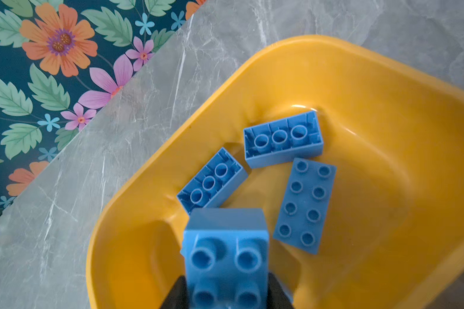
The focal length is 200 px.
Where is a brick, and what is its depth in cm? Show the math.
Pixel: (305, 205)
Edges: (294, 247), (314, 161)
Size in the image = sqrt((314 - 294)^2 + (247 - 161)^2) = 88 px
Real size: about 6.3 cm
Depth = focal length * real size / size in the image = 200 * 6.3 / 88 = 14.3 cm
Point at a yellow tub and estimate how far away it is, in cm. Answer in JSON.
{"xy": [385, 107], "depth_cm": 13.4}
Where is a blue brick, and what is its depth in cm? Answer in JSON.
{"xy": [227, 241], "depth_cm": 7.2}
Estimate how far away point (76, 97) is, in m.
0.379
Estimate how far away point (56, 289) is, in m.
0.241
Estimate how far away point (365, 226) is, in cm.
14.7
